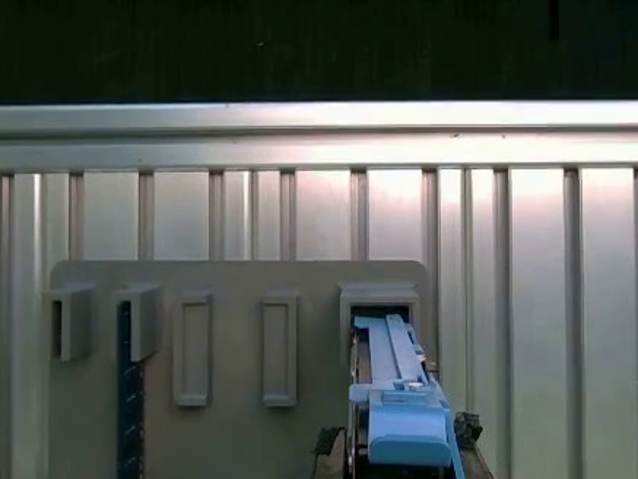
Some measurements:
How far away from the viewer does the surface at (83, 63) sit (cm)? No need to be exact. 114 cm
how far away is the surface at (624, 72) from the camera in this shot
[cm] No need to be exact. 108 cm
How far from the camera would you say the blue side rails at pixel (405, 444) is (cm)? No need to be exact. 13 cm
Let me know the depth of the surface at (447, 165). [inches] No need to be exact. 13 in
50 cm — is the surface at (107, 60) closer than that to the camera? nope
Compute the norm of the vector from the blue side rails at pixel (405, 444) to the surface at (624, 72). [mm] 1169 mm
